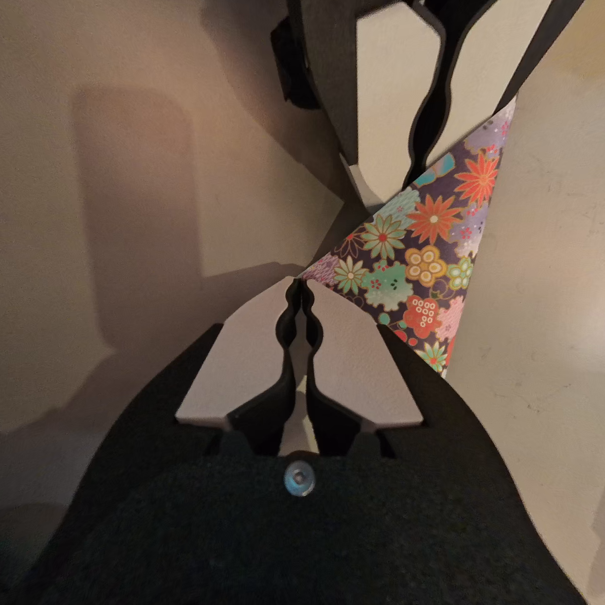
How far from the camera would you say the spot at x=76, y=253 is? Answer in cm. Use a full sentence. The spot at x=76, y=253 has a depth from the camera of 12 centimeters.
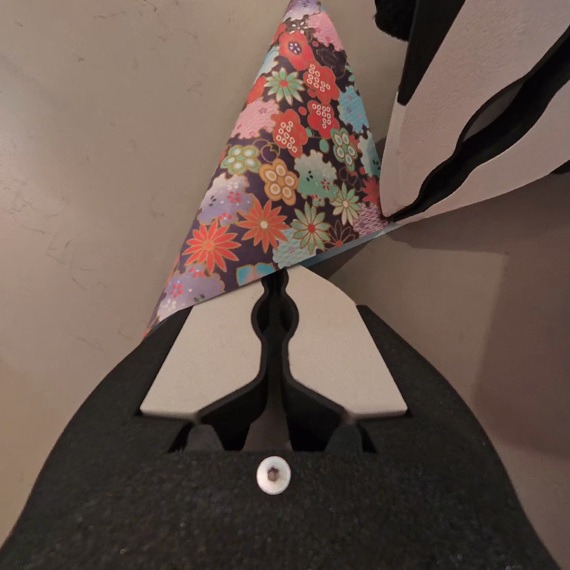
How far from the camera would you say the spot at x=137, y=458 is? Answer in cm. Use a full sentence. The spot at x=137, y=458 has a depth from the camera of 5 centimeters.
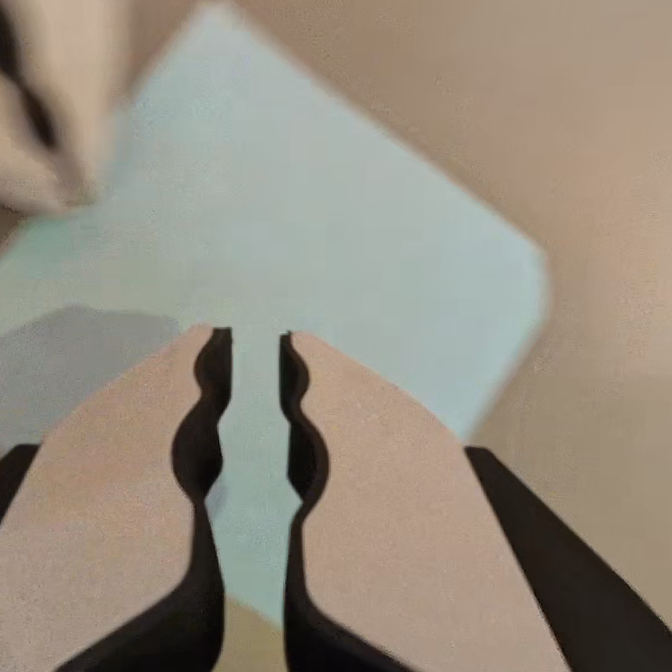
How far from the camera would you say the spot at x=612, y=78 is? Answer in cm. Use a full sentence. The spot at x=612, y=78 has a depth from the camera of 27 centimeters.
